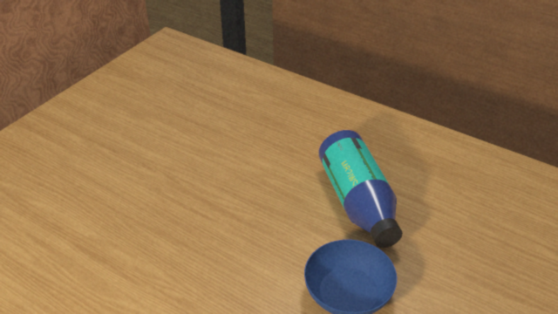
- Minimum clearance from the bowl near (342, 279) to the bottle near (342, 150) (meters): 0.010
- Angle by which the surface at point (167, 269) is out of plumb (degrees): 90
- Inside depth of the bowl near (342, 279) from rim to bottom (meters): 0.025
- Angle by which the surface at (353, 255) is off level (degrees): 54
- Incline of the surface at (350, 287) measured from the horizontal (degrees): 0
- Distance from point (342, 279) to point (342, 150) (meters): 0.151
